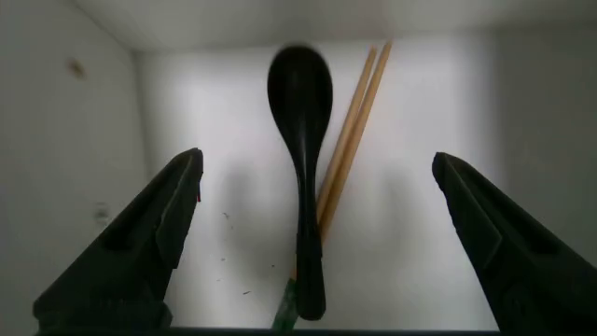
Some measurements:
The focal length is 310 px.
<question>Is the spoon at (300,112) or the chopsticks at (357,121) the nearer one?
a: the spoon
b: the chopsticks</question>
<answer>a</answer>
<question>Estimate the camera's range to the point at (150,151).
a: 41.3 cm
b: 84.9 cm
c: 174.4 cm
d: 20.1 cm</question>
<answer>d</answer>
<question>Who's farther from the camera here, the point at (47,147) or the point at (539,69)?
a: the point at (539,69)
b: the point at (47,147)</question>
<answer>a</answer>
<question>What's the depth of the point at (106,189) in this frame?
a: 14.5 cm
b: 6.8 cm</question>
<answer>a</answer>
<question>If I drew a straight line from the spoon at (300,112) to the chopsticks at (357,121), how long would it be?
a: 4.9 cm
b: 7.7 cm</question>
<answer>a</answer>
